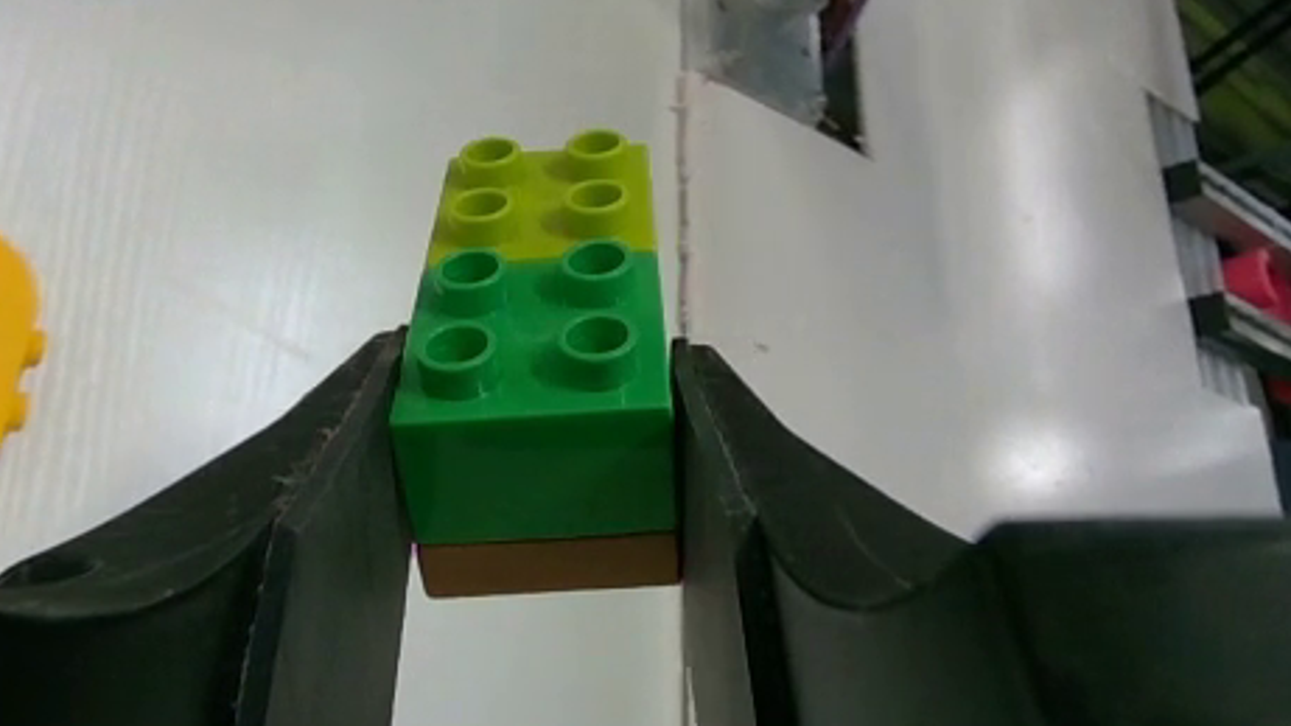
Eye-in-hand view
Let's figure out how wide the green square brick seen at (533, 410) is. (Unit: cm) Just the number.
3.1
From where this photo was taken, how far away is the green square brick seen at (533, 410) in cm? Just the number.
12.1
